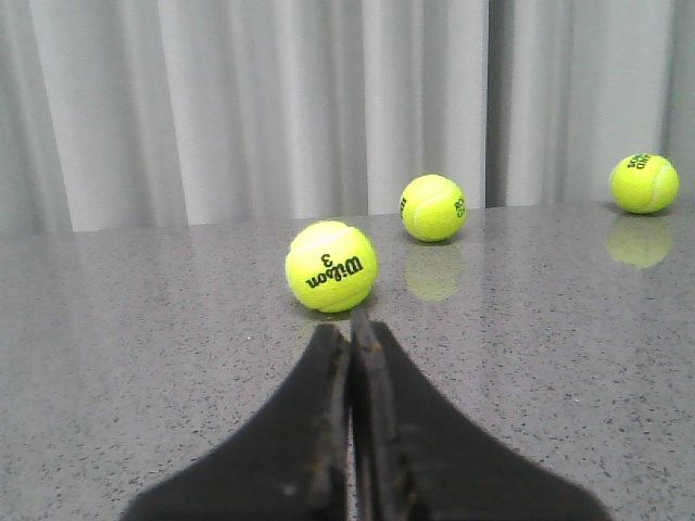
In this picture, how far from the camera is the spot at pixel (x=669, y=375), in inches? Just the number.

11.7

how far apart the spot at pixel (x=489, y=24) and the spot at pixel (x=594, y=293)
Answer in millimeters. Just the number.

380

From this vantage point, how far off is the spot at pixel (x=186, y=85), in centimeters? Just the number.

63.1

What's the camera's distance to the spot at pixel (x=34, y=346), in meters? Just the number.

0.382

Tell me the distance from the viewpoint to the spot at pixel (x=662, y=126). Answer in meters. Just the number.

0.650

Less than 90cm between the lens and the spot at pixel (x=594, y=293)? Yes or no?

Yes.

